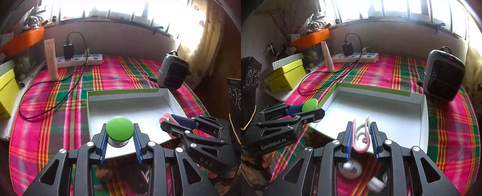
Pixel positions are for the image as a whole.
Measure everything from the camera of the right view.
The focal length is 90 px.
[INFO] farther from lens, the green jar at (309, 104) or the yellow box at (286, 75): the yellow box
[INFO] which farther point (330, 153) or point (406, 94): point (406, 94)
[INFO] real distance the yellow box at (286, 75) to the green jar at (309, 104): 33.9 cm
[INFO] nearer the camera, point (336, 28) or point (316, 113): point (316, 113)
